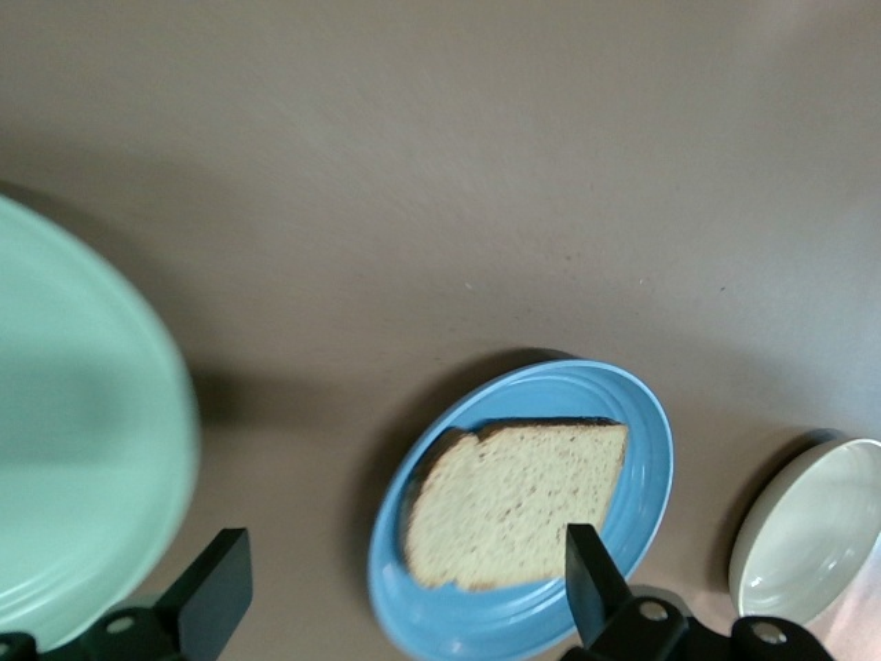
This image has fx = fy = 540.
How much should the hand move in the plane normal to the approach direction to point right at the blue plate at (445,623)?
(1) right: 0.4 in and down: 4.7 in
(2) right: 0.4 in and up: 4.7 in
(1)

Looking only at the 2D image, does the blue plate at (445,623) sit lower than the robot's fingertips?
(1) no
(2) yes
(2)

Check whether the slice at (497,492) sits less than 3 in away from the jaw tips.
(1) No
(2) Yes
(1)

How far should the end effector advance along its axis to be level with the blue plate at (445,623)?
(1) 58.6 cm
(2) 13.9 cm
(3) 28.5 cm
(2)

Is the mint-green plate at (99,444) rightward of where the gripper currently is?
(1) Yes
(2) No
(2)

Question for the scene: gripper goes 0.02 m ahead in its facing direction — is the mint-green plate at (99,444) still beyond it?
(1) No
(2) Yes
(2)

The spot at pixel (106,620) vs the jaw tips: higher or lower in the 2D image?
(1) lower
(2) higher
(1)

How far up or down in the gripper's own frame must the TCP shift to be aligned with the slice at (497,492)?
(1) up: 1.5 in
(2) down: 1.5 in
(2)

